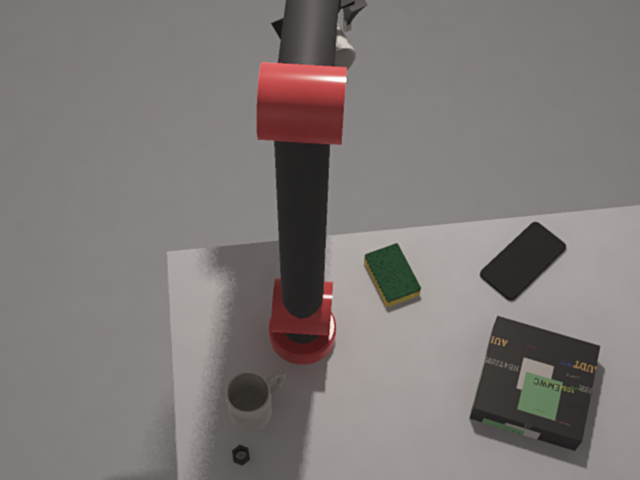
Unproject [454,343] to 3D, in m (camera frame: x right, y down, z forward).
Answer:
(0.222, 0.170, 1.597)

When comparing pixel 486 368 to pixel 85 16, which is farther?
pixel 85 16

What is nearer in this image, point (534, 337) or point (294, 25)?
point (294, 25)

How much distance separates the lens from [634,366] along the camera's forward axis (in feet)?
5.188

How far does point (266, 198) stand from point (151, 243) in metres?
0.329

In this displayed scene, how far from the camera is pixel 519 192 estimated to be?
2.630m

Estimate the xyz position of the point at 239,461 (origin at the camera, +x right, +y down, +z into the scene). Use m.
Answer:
(-0.123, 0.337, 1.476)

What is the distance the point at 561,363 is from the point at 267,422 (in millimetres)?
473

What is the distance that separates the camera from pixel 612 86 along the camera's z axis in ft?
9.265

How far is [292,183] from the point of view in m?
1.131

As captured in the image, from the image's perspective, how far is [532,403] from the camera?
58.93 inches

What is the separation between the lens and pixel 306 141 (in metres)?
1.036

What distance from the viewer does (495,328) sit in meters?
1.561

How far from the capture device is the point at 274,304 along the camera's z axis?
1.470 meters

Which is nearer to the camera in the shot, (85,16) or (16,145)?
(16,145)

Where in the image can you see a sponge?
(392,275)

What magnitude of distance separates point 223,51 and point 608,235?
1508 millimetres

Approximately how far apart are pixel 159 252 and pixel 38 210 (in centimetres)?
35.4

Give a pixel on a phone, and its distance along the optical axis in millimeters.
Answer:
(522, 261), 1668 millimeters
